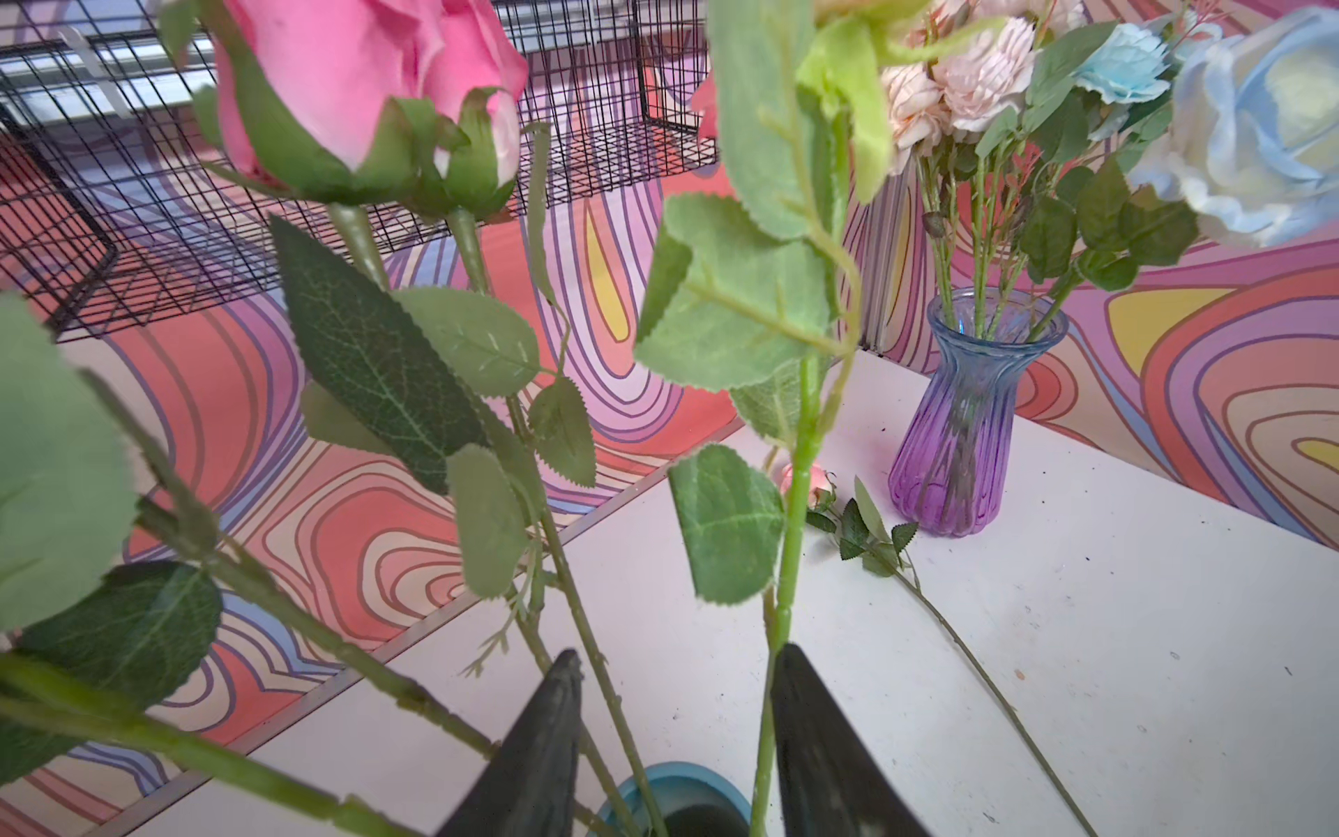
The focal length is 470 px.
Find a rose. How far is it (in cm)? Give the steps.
Location: (983, 79)
Opposite edges: (973, 43), (1009, 106)
Apparent size = sqrt((1009 - 973)^2 + (106 - 43)^2) = 73 px
Real size ≈ 4.6 cm
Depth = focal length * real size / apparent size = 470 * 4.6 / 73 = 29.6 cm
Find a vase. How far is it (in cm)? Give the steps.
Location: (946, 480)
Opposite edges: (943, 534), (1001, 304)
Apparent size = sqrt((1001 - 943)^2 + (534 - 304)^2) = 237 px
Real size ≈ 22.1 cm
Depth = focal length * real size / apparent size = 470 * 22.1 / 237 = 43.8 cm
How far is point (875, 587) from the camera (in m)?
0.461
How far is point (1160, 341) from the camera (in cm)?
52.1
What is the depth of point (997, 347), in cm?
36.1
